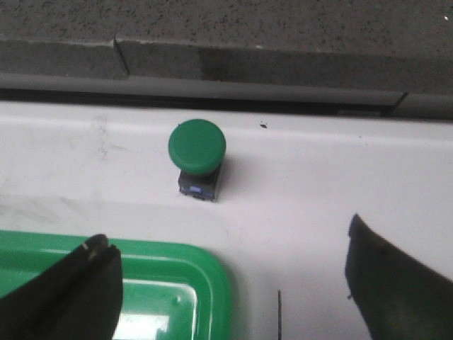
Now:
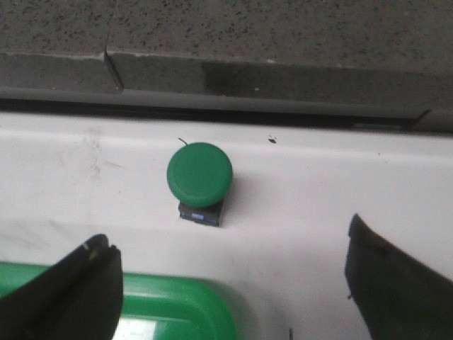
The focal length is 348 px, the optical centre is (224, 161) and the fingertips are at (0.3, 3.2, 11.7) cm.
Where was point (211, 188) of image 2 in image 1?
[208, 156]
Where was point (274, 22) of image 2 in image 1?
[263, 13]
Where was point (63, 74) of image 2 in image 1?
[76, 61]
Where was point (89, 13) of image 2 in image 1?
[100, 6]
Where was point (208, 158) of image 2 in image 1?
[205, 131]
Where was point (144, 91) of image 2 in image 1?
[148, 78]
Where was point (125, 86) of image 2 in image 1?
[131, 72]
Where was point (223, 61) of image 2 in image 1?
[217, 47]
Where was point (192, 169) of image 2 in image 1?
[190, 141]
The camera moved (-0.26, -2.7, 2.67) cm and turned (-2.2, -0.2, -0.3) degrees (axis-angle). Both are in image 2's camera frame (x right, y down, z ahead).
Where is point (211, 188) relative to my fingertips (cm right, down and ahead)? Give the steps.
In image 1: (208, 156)
Lens distortion: small
Without the rotation = (208, 156) rotated by (2.2, 0.2, 0.3) degrees = (209, 143)
Shift in y = 143 - 188 = -45 px
Pixels from centre = 143 - 161 = -18 px
Depth = (focal length * move down - pixels from centre * move ahead) / shift = (348 * (-2.7) - (-18) * 2.67) / (-45) = (-939.6 - (-48.06)) / (-45) = -891.54 / (-45) = 19.8 cm
Right of the camera = (x - centre x) * depth / focal length = (211 - 224) * 19.8 / 348 = -0.7 cm
Down from the camera = (y - centre y) * depth / focal length = (188 - 161) * 19.8 / 348 = 1.5 cm
Offset = (right, down, depth) - fingertips = (-0.7, 1.5, 19.8) - (0.3, 3.2, 11.7) = (-1.0, -1.7, 8.1) cm
Between the fingers? no
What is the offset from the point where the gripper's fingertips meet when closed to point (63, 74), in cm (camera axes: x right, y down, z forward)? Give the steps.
In image 1: (76, 61)
Lens distortion: small
Without the rotation = (76, 61) rotated by (2.2, 0.2, 0.3) degrees = (76, 46)
Shift in y = 46 - 74 = -28 px
Pixels from centre = 46 - 161 = -115 px
Depth = (focal length * move down - pixels from centre * move ahead) / shift = (348 * (-2.7) - (-115) * 2.67) / (-28) = (-939.6 - (-307.05)) / (-28) = -632.55 / (-28) = 22.6 cm
Right of the camera = (x - centre x) * depth / focal length = (63 - 224) * 22.6 / 348 = -10.5 cm
Down from the camera = (y - centre y) * depth / focal length = (74 - 161) * 22.6 / 348 = -5.7 cm
Offset = (right, down, depth) - fingertips = (-10.5, -5.7, 22.6) - (0.3, 3.2, 11.7) = (-10.8, -8.9, 10.9) cm
Between the fingers? no
